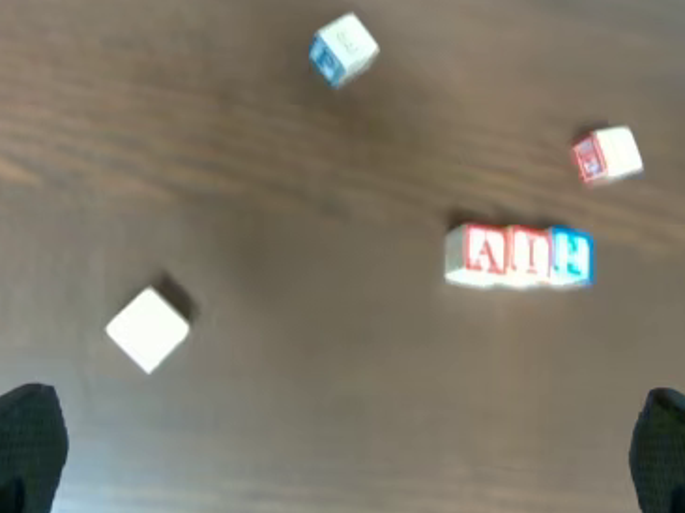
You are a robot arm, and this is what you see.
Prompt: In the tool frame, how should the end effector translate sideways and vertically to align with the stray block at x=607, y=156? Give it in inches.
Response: 7.3 to the right / 3.4 down

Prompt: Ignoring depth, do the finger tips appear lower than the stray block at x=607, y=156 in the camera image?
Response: yes

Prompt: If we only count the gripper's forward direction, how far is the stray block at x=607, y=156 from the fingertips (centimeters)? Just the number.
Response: 32.7

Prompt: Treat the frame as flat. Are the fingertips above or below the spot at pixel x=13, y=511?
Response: above

